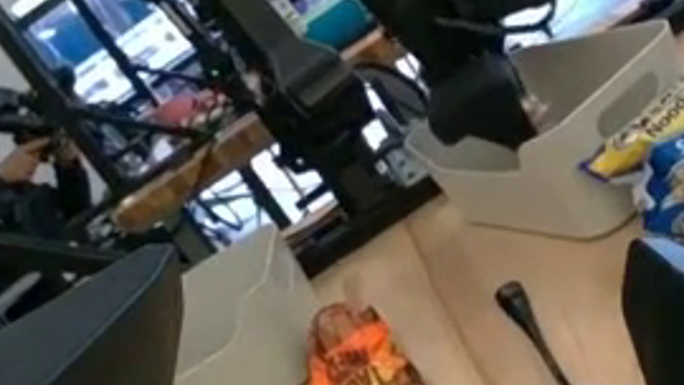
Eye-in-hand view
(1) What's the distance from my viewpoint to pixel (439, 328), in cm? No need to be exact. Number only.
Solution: 55
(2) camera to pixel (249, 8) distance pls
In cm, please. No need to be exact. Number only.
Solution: 71
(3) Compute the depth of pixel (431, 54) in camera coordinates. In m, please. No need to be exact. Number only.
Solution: 0.57
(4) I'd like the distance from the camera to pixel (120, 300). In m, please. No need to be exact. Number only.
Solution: 0.09
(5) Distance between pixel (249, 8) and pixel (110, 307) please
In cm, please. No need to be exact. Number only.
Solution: 65
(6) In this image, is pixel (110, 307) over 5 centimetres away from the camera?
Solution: Yes
